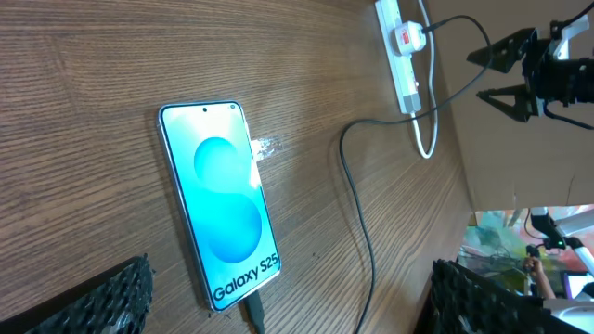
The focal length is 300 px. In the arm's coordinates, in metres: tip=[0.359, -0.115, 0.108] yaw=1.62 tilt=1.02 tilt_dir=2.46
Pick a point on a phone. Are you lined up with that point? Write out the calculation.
Phone: pixel (205, 134)
Going straight down, the gripper lands at: (139, 256)
Gap right in the picture ~ 0.032 m
Gap up in the picture ~ 0.084 m
Picture right, in the arm's axes = (cos(yaw), sin(yaw)) = (cos(1.62), sin(1.62)) = (-0.049, 0.999)
Picture up, in the arm's axes = (-sin(yaw), cos(yaw)) = (-0.999, -0.049)
Move = gap right * picture right + gap up * picture up = 0.032 * (-0.049, 0.999) + 0.084 * (-0.999, -0.049) = (-0.085, 0.028) m
New position = tip + move = (0.359, -0.115) + (-0.085, 0.028) = (0.274, -0.087) m
Distance to move = sqrt((-0.085)**2 + 0.028**2) = 0.089 m
Lined up (within 0.02 m)? 0.089 >= 0.02, so no
